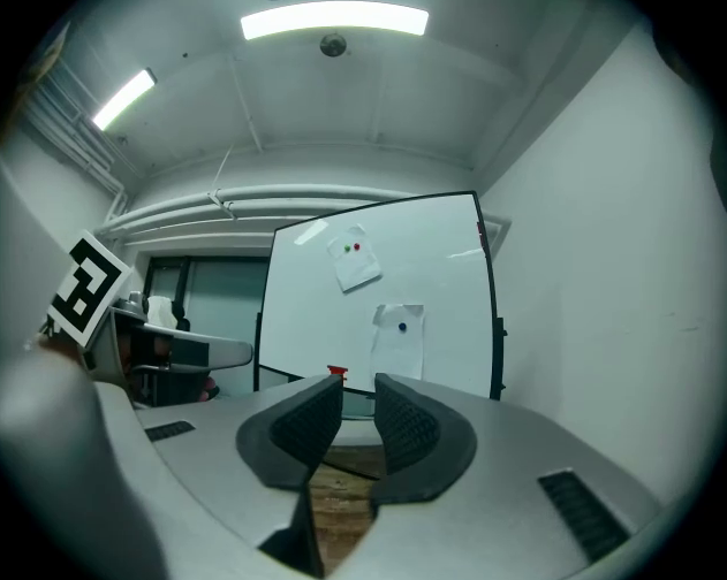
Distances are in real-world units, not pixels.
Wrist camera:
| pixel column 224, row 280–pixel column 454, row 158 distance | 341.1 centimetres |
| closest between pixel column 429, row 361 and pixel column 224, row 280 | pixel column 429, row 361 |
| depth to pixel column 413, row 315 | 66.8 centimetres |
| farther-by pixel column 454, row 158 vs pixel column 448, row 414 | 189.5 centimetres |
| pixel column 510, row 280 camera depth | 128.7 centimetres |
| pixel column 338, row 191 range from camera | 116.0 centimetres |
